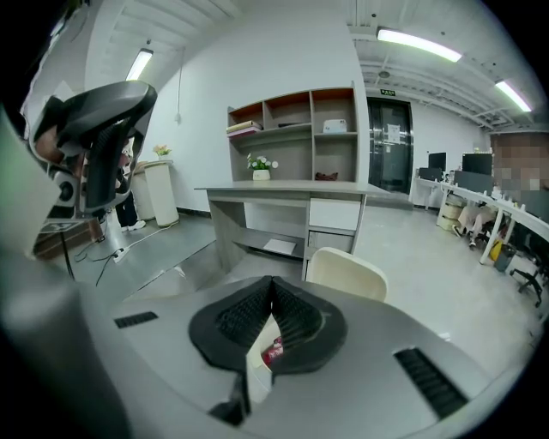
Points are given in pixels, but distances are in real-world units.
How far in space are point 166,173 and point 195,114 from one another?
2.482ft

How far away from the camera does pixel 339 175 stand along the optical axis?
2.586 ft

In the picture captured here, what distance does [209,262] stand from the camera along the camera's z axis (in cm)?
92.2

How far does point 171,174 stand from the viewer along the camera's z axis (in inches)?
61.17

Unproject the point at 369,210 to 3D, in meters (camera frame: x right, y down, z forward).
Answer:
(2.102, -0.100, 2.545)

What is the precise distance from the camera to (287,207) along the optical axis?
1035 millimetres

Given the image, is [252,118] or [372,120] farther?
[372,120]

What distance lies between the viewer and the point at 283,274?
39.73 inches

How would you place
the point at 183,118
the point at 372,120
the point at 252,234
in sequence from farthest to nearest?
the point at 372,120 > the point at 183,118 > the point at 252,234

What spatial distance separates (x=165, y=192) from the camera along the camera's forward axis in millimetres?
1260

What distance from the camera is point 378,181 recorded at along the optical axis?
2.76 m

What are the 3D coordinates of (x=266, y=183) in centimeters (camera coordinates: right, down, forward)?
(-5.2, -16.8, 68.5)

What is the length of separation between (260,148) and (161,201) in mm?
1319

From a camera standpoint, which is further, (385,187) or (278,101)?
(385,187)

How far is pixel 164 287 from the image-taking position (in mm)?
575

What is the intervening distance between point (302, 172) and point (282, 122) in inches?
15.68

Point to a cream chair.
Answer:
(347, 273)

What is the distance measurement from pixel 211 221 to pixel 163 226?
0.64 m
